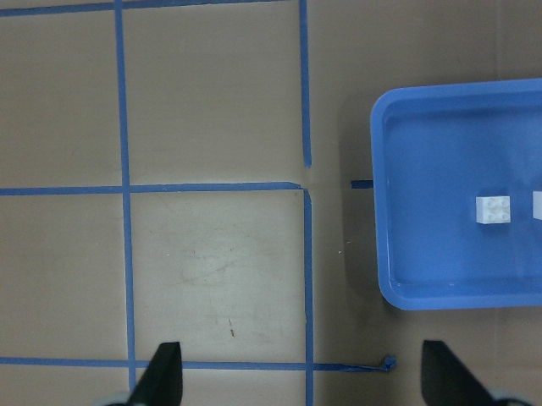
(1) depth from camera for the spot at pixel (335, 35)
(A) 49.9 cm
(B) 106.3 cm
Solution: A
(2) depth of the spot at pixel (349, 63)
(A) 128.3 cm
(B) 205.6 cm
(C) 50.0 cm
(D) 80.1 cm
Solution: C
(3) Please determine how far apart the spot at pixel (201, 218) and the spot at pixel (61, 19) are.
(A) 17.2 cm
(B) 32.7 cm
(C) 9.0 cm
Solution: B
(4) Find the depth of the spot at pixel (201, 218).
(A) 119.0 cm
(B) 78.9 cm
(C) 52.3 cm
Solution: C
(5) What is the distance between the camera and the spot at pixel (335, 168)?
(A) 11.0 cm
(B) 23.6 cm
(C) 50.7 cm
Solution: C
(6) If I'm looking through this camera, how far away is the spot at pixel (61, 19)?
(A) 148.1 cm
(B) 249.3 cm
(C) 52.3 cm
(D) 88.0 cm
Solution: C
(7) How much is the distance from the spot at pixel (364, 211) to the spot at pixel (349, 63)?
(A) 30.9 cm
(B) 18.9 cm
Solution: B
